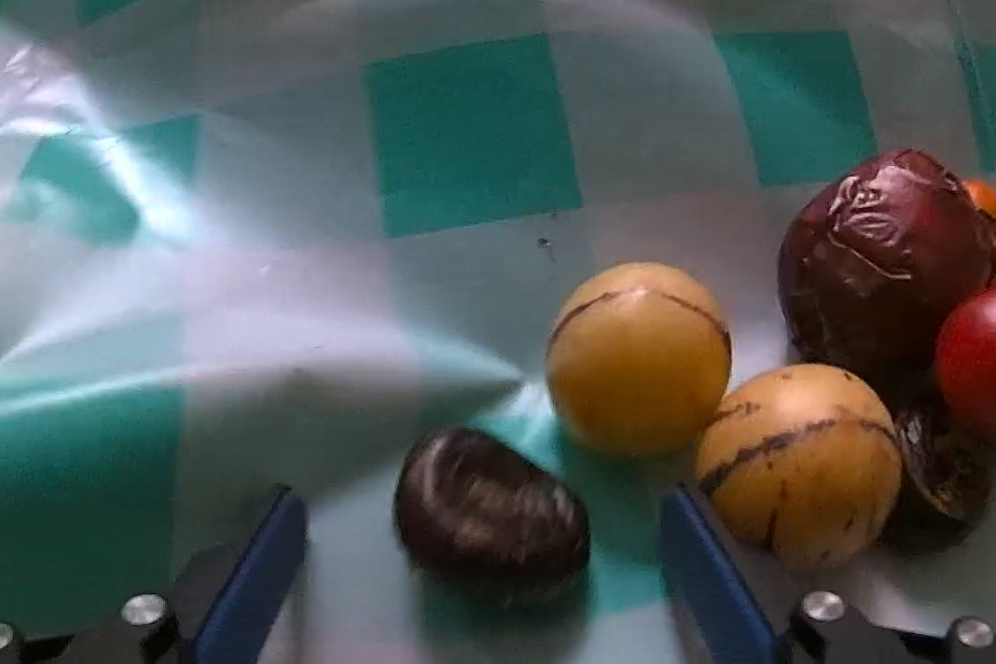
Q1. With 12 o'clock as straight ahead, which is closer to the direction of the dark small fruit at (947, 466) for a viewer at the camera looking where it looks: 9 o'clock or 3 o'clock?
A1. 3 o'clock

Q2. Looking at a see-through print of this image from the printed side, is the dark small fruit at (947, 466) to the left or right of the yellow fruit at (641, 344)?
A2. right

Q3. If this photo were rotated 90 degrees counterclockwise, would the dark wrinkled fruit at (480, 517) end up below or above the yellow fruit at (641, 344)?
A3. below

